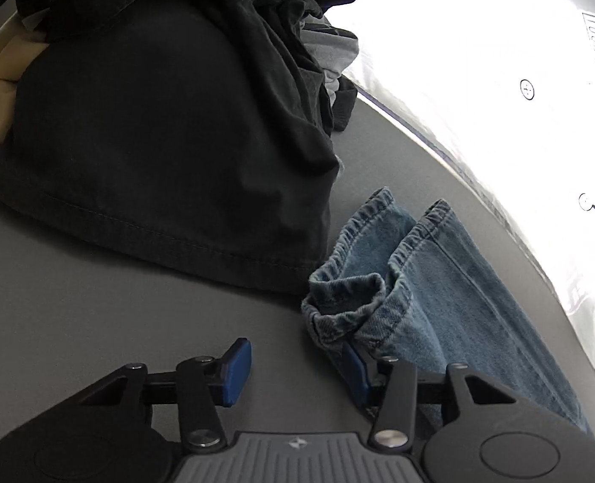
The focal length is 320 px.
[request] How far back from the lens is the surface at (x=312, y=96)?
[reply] approximately 0.243 m
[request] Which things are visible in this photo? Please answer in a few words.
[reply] Black garment, blue denim garment, grey surface, bright white sheet with printed symbols, gripper, other partly visible fabric
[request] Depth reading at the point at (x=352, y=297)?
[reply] approximately 0.164 m
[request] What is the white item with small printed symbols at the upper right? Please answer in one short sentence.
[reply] It appears to be a bright white sheet or plastic-like covering, although its exact nature is unclear.
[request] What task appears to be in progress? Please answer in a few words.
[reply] Handling or sorting clothes, apparently
